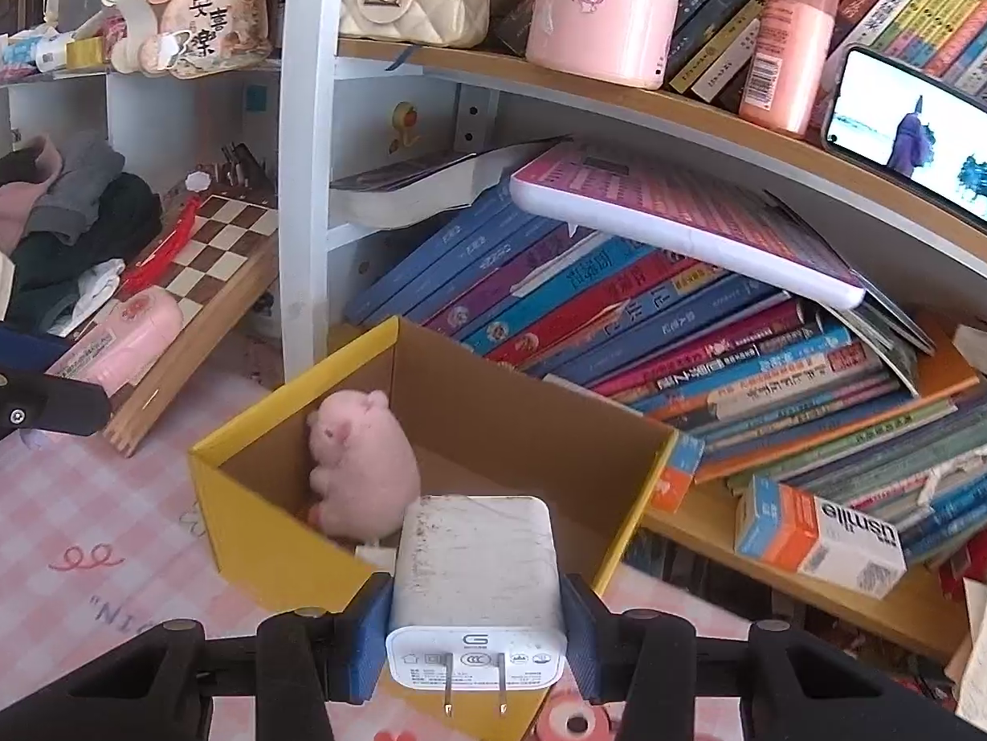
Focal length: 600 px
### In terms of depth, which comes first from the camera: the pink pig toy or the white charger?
white charger

